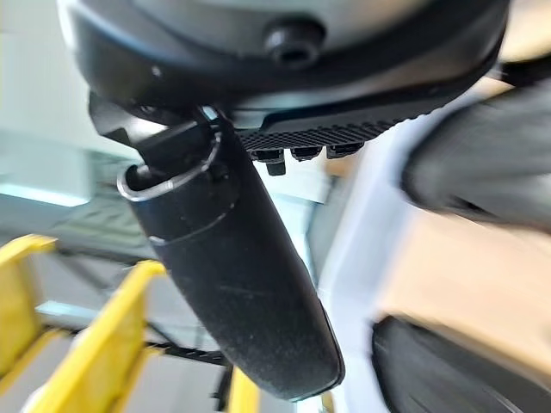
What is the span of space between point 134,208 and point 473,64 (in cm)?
7.6

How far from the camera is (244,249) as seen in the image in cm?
6.3

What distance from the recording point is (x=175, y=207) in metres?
0.06

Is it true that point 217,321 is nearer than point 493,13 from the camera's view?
No

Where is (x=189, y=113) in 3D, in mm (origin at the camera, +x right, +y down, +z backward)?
(-19, -22, -56)

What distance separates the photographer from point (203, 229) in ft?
0.20

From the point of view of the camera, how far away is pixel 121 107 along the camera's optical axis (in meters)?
0.06

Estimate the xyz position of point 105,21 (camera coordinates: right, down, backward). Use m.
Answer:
(-0.028, -0.032, -0.041)

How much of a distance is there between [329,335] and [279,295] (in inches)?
1.15

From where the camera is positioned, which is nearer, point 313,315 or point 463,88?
point 463,88

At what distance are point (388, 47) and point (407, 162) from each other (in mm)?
358

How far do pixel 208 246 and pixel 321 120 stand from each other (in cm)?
4.1

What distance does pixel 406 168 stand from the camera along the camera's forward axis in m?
0.36

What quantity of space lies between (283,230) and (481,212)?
0.990 feet

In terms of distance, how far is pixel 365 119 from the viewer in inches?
2.52

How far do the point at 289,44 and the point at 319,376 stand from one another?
0.09 meters

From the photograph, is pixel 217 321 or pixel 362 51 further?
pixel 217 321

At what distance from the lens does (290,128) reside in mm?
67

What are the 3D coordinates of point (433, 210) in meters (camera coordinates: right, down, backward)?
(0.210, -0.007, -0.345)

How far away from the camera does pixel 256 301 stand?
6.9 centimetres

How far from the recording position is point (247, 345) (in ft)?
0.25
